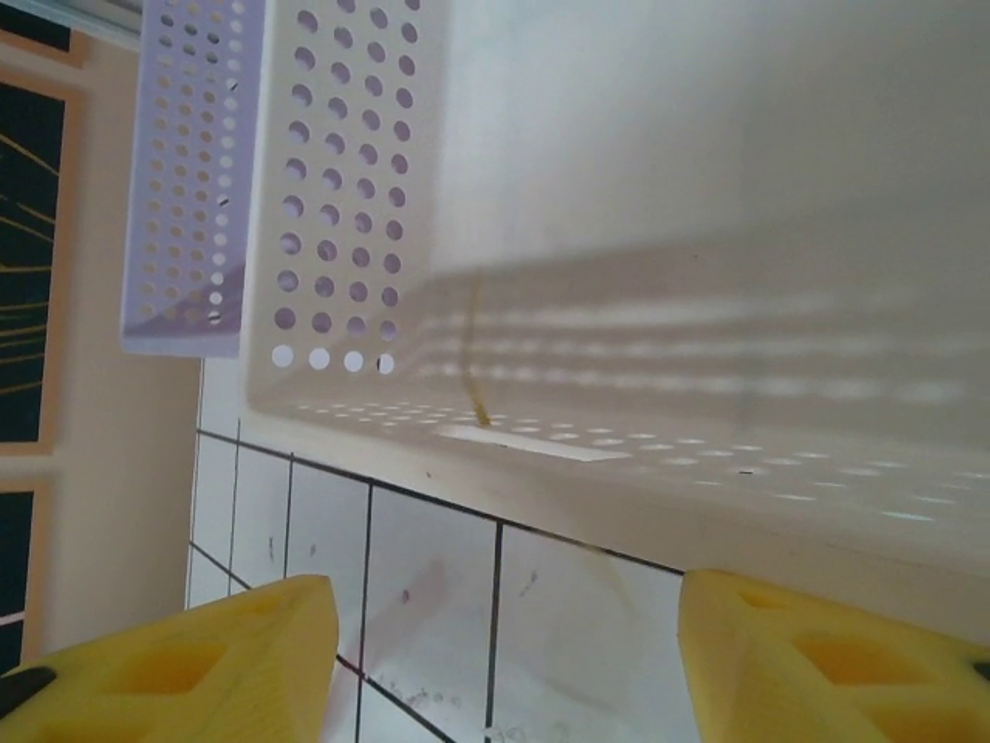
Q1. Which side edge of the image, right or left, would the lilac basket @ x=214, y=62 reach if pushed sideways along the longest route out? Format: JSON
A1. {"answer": "right"}

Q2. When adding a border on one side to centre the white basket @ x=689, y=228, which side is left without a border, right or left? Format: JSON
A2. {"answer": "left"}

